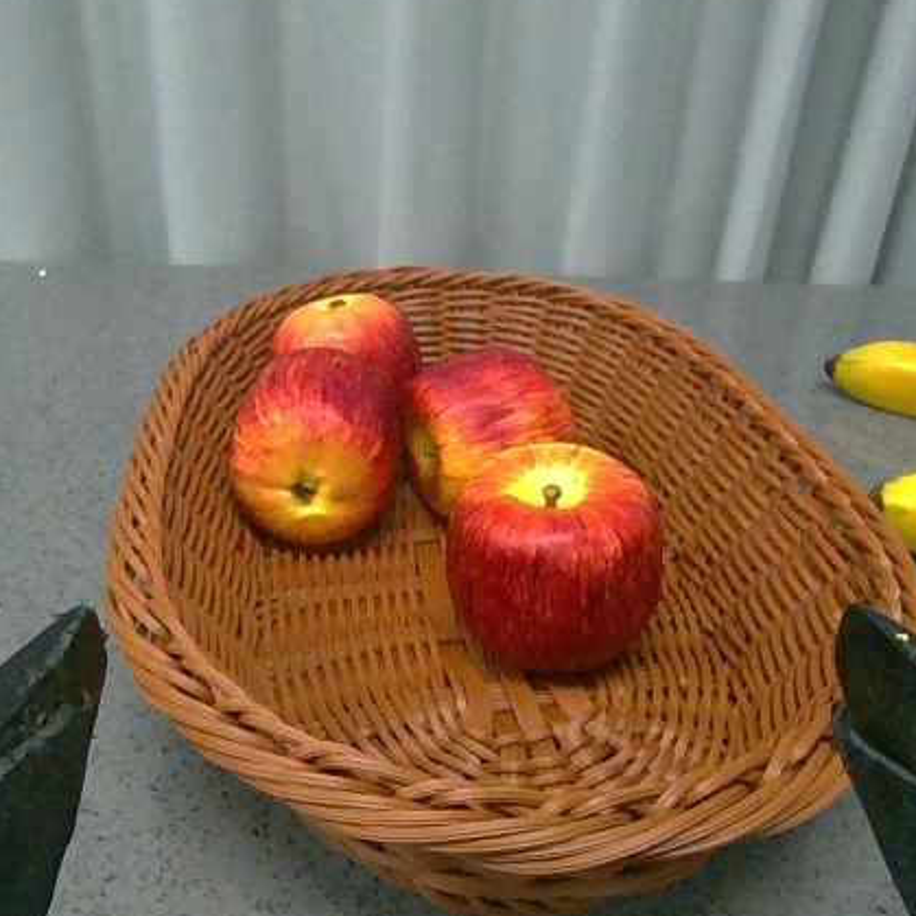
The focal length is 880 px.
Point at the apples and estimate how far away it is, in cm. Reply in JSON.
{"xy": [556, 556], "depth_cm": 24.4}
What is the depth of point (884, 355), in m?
0.472
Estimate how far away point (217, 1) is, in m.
0.588
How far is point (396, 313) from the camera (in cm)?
38.2
